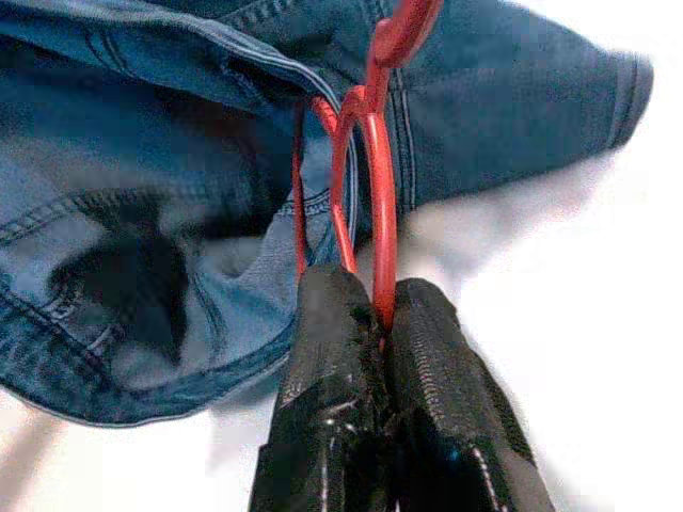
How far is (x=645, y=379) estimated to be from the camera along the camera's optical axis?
0.162 meters

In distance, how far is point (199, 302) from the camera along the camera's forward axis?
26.1cm

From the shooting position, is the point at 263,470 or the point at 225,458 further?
the point at 225,458

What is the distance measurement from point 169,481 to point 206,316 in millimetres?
97

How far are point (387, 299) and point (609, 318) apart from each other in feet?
0.492

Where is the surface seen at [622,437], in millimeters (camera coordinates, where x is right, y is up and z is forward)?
(100, -65, 153)

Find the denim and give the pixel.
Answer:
[160, 267]

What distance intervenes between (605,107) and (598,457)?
0.164m

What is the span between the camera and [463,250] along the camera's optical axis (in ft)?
0.828

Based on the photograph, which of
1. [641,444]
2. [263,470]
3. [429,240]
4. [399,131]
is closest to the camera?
[263,470]

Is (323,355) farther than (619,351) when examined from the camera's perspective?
No

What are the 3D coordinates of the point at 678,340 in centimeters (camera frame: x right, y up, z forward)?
(12.9, -3.3, 16.5)

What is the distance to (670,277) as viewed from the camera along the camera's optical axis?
18.3cm

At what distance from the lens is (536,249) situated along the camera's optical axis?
228mm

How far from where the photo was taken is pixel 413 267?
262 millimetres

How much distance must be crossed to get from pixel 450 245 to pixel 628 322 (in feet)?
0.336

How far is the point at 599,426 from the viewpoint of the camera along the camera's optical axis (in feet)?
0.523

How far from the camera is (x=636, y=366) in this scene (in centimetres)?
16.6
